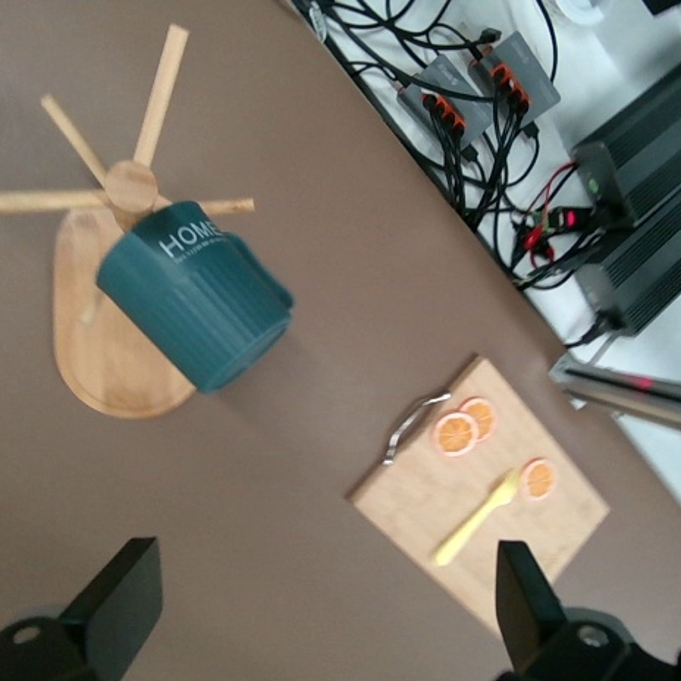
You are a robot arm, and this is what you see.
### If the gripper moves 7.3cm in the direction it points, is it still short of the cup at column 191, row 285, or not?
yep

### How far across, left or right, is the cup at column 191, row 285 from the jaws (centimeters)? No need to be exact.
9cm to the left

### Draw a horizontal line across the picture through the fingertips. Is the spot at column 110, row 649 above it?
nope

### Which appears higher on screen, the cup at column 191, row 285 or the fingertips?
the cup at column 191, row 285

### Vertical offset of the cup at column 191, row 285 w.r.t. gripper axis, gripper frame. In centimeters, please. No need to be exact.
9cm up

